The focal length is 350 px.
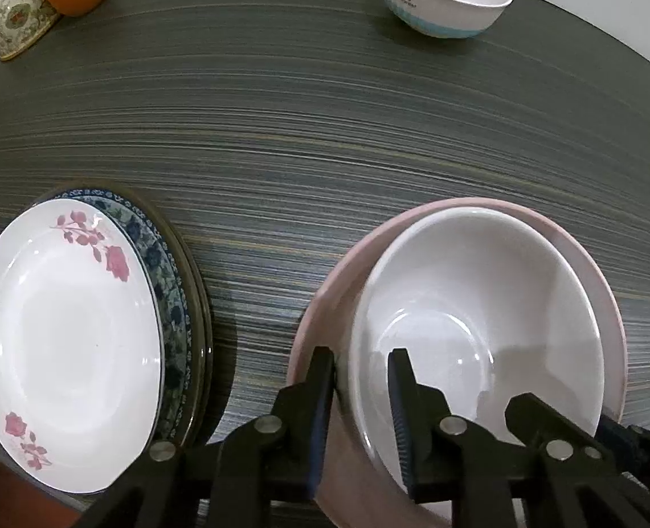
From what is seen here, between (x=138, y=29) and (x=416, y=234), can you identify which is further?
(x=138, y=29)

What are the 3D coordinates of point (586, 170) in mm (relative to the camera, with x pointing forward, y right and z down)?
(215, 206, -76)

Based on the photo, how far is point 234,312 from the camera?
0.187m

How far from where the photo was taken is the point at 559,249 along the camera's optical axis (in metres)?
0.116

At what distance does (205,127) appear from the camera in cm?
21.4

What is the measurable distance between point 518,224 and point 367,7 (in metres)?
0.255

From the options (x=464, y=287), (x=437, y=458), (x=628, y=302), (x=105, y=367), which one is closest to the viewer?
(x=437, y=458)

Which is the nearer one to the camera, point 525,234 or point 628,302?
point 525,234

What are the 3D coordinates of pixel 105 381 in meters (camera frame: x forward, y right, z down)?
(0.163, -0.126, 0.066)

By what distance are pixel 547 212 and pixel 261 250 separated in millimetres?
190

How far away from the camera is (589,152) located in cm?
22.0

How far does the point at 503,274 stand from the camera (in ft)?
0.421

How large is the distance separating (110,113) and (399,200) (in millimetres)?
227

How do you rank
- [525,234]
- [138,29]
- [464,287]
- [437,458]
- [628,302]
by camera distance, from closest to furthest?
[437,458], [525,234], [464,287], [628,302], [138,29]

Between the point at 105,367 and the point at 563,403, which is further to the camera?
the point at 105,367

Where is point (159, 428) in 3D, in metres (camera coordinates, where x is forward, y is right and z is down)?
(0.140, -0.080, 0.077)

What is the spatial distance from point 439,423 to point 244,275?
0.466ft

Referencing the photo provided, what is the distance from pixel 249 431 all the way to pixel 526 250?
11.2cm

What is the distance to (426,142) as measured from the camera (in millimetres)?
214

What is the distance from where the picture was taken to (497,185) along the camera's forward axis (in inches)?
8.20

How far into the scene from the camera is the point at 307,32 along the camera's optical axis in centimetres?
23.7

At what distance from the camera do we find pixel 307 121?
0.708 ft

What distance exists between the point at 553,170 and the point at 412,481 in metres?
0.243
